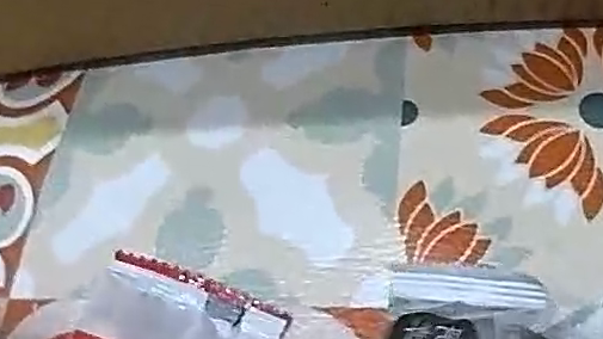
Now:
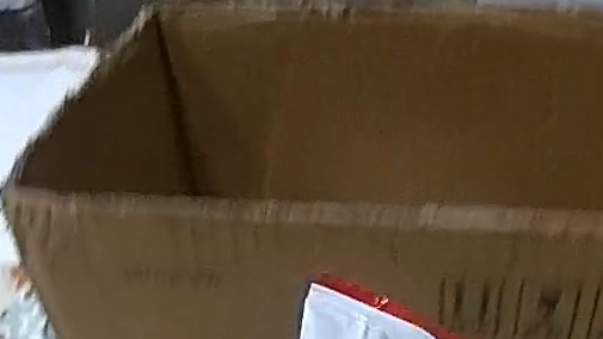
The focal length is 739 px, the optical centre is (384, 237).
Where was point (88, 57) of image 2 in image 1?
out of view
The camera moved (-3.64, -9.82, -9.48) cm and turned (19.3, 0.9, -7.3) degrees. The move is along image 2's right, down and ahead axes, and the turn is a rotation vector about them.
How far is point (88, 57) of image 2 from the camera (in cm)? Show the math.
In image 1: out of view, so can't triangulate
Depth by eye ~ 64.0 cm
